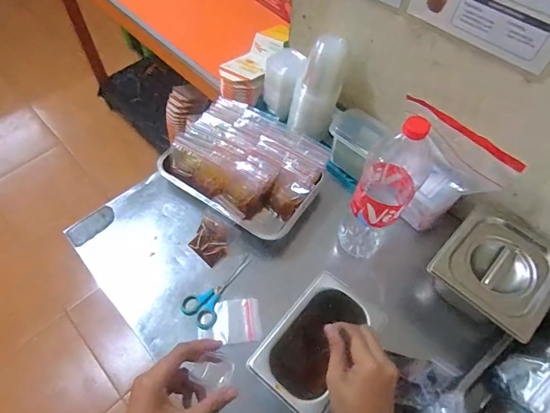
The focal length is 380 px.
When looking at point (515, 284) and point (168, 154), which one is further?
point (168, 154)

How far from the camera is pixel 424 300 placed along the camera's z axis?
2.449 feet

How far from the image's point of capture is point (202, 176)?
756 millimetres

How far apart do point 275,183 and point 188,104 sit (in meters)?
0.842

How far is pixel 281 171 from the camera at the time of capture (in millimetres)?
755

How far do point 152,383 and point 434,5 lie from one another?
0.626 metres

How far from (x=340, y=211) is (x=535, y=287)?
0.349 metres

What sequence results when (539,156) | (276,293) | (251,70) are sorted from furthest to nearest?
(251,70) > (276,293) > (539,156)

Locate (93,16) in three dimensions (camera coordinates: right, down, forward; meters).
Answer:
(-0.791, -0.827, 1.614)

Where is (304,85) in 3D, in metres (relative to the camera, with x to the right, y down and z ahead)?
(0.057, -0.242, 0.766)

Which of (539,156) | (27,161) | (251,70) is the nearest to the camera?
(539,156)

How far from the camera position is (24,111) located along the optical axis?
6.470 feet

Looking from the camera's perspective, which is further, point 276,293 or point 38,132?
point 38,132

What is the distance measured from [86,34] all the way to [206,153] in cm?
133.3

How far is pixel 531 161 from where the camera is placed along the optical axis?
0.584m

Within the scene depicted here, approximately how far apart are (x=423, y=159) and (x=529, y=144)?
0.163 m

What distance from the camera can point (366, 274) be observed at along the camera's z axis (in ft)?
2.377

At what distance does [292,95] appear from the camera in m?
0.828

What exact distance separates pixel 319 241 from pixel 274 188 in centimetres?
14.3

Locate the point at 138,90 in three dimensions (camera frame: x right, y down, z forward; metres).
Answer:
(-0.719, -0.608, 1.964)

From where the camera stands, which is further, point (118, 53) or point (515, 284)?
point (118, 53)

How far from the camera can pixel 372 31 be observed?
66.6cm

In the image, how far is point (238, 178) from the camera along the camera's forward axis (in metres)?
0.744
